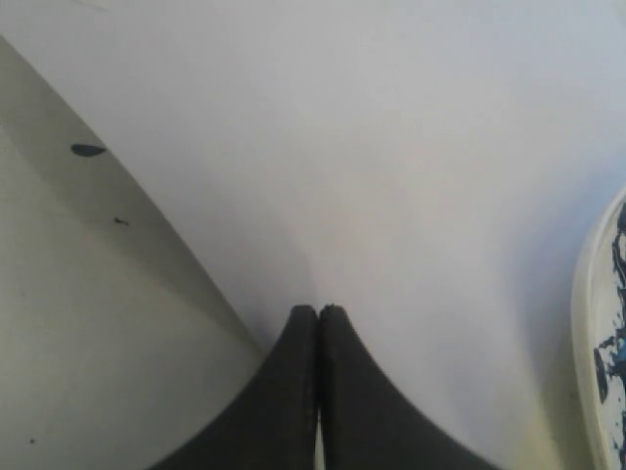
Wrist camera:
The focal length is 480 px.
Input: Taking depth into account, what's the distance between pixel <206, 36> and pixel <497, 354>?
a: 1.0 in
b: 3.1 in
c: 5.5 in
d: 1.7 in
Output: c
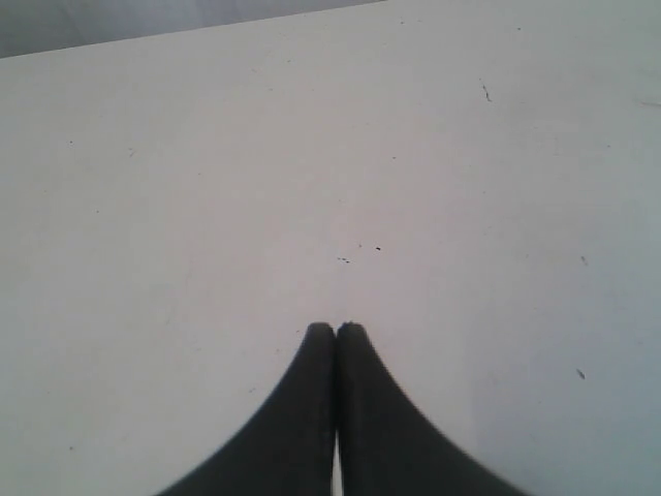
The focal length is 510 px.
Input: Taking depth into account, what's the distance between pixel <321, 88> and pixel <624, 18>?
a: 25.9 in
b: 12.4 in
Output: b
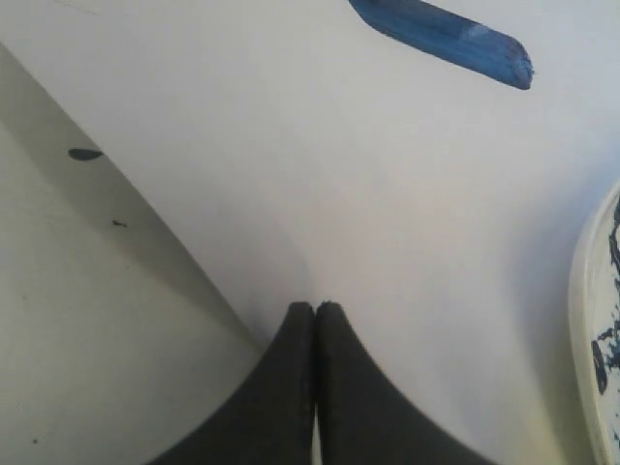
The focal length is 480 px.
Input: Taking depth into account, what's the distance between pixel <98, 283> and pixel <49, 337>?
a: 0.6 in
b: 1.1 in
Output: a
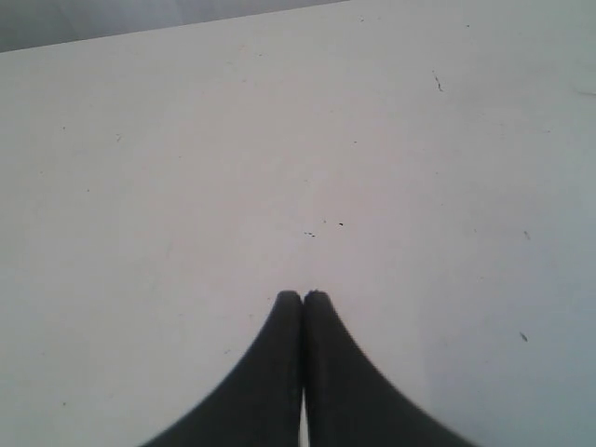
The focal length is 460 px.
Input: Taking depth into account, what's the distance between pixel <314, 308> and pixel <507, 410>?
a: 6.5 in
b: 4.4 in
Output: a
